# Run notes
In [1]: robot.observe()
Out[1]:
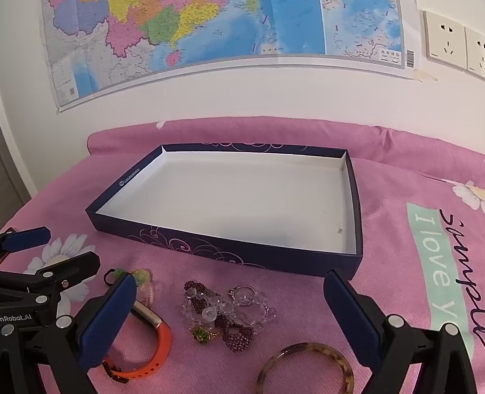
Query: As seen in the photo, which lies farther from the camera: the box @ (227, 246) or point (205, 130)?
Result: point (205, 130)
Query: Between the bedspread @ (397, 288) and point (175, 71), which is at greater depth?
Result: point (175, 71)
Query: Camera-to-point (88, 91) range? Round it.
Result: about 48 cm
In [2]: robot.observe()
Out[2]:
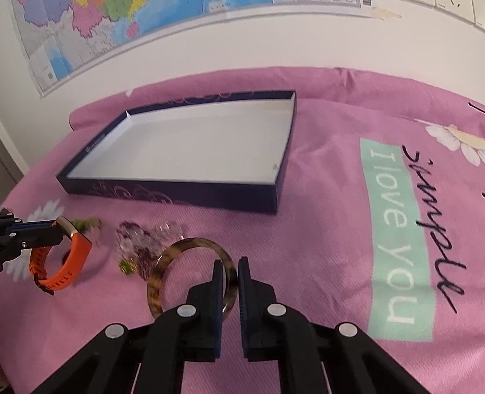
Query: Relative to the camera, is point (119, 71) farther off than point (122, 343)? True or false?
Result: true
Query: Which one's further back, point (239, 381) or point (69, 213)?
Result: point (69, 213)
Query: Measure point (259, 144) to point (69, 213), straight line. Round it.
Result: about 25 cm
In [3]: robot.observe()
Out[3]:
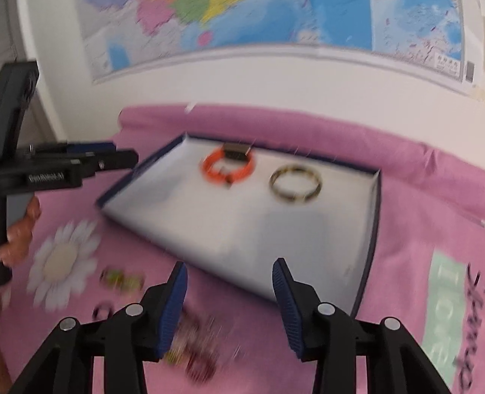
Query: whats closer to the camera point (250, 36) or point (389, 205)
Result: point (389, 205)
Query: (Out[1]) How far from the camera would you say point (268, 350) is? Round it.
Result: about 13 cm
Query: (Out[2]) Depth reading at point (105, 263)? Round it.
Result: about 17 cm
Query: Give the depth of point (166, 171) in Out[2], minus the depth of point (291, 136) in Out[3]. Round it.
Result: -11 cm
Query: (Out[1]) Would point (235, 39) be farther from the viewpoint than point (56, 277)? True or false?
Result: true
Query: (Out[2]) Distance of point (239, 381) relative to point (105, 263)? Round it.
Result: about 15 cm
